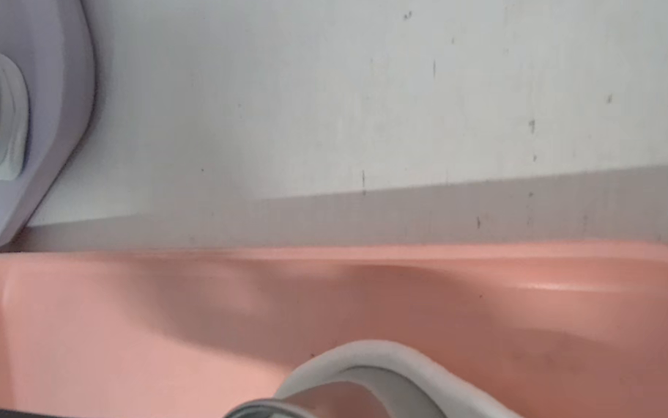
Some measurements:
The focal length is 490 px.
| point (234, 10) camera depth (cm) | 18 |
| point (430, 303) depth estimate (cm) | 12 |
| distance camera to point (428, 359) (cm) | 12 |
| point (282, 96) z-depth (cm) | 16 |
| depth reading for point (607, 317) (cm) | 10 |
| depth at point (186, 14) (cm) | 19 |
